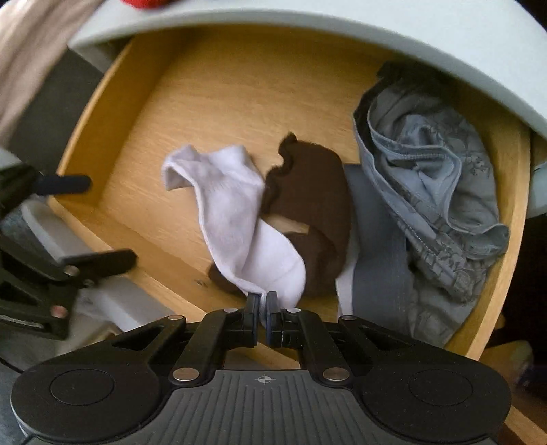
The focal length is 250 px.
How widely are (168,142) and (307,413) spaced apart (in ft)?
0.798

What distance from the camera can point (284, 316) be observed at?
0.340ft

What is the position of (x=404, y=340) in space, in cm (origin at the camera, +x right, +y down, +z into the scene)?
(4.7, 3.2, 6.9)

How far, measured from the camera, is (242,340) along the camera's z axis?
0.090m

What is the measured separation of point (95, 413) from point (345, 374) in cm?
5.9

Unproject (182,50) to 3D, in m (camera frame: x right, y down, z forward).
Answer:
(-0.090, -0.224, 0.233)

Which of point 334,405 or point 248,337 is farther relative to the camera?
point 248,337

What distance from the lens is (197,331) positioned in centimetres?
7.9

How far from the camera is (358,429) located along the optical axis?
0.038 metres

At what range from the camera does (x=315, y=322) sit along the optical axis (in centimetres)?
8.9

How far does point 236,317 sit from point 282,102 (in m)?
0.181

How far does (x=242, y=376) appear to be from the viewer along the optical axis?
57mm

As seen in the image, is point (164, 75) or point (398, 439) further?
point (164, 75)

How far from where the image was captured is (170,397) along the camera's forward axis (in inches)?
1.84

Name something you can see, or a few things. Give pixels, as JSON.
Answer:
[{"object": "blue-grey garment", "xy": [437, 178]}, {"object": "white sock", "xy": [236, 212]}, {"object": "brown sock", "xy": [317, 205]}]

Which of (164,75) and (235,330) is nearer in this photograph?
(235,330)

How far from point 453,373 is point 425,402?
0.63 inches

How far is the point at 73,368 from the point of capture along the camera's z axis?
49 millimetres
